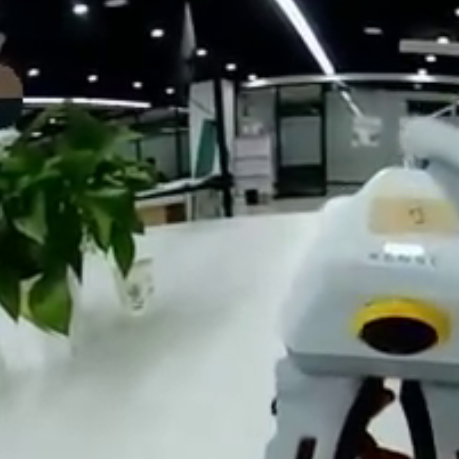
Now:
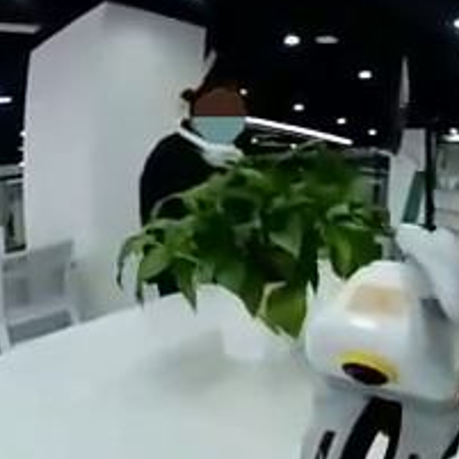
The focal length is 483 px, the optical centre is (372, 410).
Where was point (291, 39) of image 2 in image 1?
[79, 8]
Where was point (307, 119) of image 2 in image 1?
[102, 89]
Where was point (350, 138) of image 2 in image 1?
[148, 100]
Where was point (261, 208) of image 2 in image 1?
[8, 194]
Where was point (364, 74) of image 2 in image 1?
[156, 32]
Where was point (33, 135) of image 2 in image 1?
out of view
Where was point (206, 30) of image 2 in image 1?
out of view
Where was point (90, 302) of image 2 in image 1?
out of view
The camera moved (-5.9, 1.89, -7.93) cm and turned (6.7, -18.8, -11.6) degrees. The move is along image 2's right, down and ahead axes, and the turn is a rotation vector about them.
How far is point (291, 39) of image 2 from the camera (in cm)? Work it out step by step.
In image 1: (79, 8)
Lens distortion: too large to triangulate
Depth by eye ≈ 340.2 cm
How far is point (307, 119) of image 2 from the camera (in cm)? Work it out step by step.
In image 1: (102, 89)
Lens distortion: too large to triangulate
Depth by eye ≈ 496.6 cm
